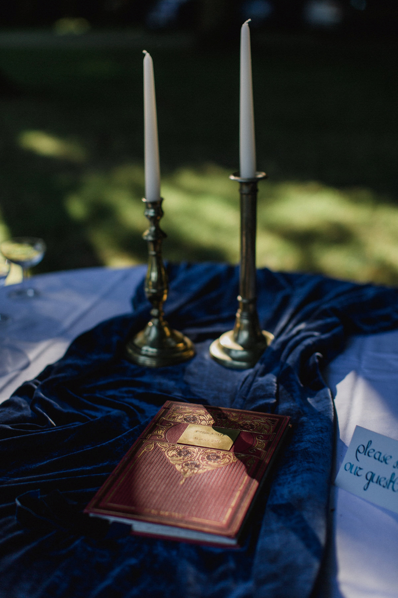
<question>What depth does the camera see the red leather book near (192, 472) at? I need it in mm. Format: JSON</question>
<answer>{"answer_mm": 949}</answer>
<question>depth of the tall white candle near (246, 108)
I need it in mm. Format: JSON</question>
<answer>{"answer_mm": 1120}</answer>
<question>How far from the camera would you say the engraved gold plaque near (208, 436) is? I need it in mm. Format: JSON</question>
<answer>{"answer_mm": 1008}</answer>
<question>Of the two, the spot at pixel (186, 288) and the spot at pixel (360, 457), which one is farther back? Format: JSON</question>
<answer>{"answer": "spot at pixel (186, 288)"}</answer>
